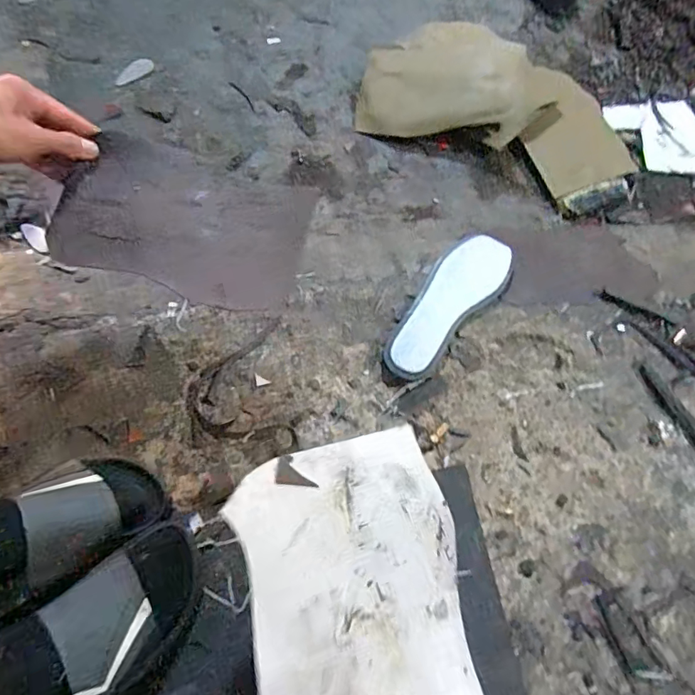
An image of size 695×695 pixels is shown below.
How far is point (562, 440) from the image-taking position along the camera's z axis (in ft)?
1.968

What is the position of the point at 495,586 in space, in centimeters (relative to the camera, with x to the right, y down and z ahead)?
(16.3, 26.3, 53.0)

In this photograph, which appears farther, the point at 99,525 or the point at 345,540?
the point at 99,525

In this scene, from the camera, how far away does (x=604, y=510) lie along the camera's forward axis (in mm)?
561

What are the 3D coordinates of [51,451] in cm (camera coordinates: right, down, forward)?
(-32.8, 11.5, 53.4)

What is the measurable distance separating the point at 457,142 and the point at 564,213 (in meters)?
0.211

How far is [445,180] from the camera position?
801mm

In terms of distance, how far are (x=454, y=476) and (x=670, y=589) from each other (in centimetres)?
25.8

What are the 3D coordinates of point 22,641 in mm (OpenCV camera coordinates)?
(-275, 250, 409)

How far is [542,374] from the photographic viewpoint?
622mm

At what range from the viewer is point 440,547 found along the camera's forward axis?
0.441 m

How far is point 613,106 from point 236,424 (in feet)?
2.873

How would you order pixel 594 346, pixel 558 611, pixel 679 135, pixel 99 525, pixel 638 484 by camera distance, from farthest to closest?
pixel 679 135 > pixel 594 346 > pixel 638 484 > pixel 558 611 > pixel 99 525

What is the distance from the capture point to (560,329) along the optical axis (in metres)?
0.639

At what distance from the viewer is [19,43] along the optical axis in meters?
0.820

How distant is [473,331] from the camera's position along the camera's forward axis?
62.9 centimetres

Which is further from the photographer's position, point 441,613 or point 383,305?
point 383,305

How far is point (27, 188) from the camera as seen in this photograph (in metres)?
0.696

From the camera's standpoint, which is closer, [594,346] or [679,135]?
[594,346]

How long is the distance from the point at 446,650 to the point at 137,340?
0.472 metres

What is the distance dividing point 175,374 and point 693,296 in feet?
2.335

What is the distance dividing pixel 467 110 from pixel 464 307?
1.251 feet

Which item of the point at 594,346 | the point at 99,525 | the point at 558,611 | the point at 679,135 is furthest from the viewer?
the point at 679,135
